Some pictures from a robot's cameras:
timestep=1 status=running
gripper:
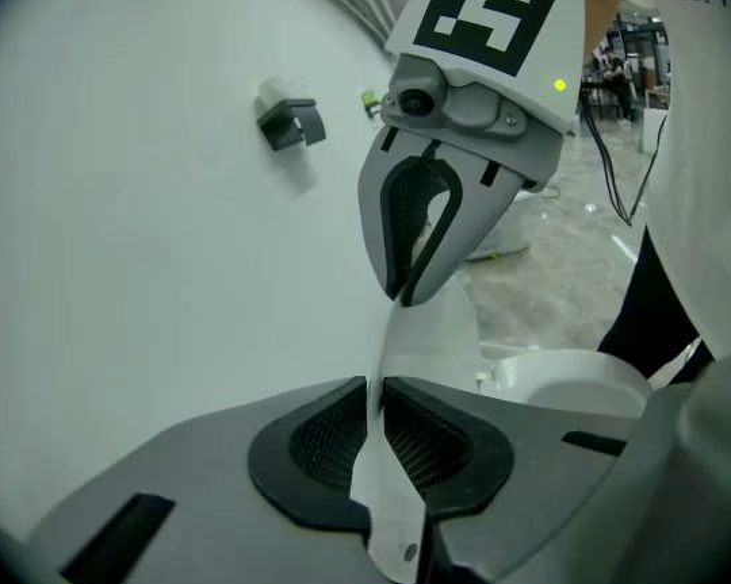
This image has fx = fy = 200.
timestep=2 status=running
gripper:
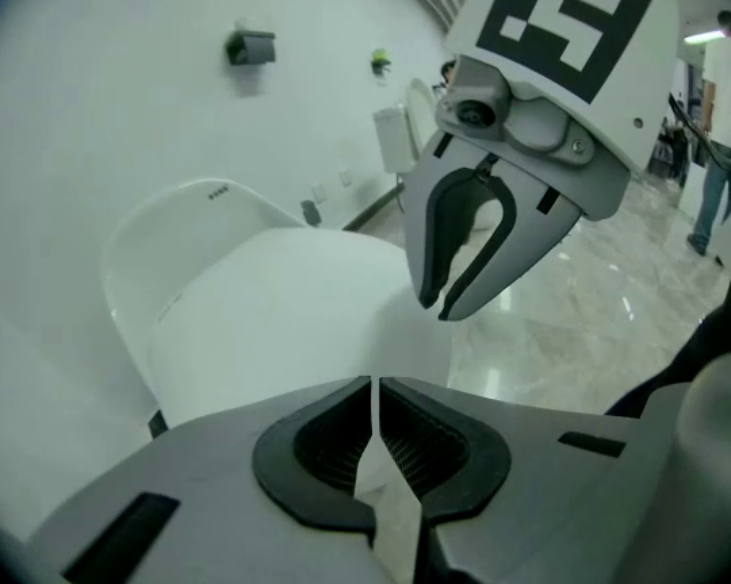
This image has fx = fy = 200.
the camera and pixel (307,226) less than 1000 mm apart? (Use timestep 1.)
Yes.
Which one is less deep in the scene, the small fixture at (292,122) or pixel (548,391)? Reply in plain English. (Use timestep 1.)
The small fixture at (292,122) and pixel (548,391) differ in depth, and the closer of them is pixel (548,391).
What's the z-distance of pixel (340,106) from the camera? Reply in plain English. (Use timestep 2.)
The z-distance from the camera to pixel (340,106) is 914 mm.
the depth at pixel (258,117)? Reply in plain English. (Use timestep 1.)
The camera is separated from pixel (258,117) by 402 mm.
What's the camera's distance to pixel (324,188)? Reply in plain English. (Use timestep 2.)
Measured from the camera, pixel (324,188) is 1005 mm away.
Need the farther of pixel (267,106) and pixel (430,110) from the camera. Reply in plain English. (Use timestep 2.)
Looking at pixel (267,106) and pixel (430,110), the one further back is pixel (430,110).
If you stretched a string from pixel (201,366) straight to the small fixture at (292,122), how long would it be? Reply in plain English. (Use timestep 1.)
The vector from pixel (201,366) to the small fixture at (292,122) has a length of 583 mm.
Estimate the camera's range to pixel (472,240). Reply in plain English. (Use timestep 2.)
The camera sees pixel (472,240) at a depth of 980 mm.
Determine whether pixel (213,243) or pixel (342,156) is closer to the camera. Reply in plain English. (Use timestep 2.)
Between pixel (213,243) and pixel (342,156), the one more in the foreground is pixel (213,243).
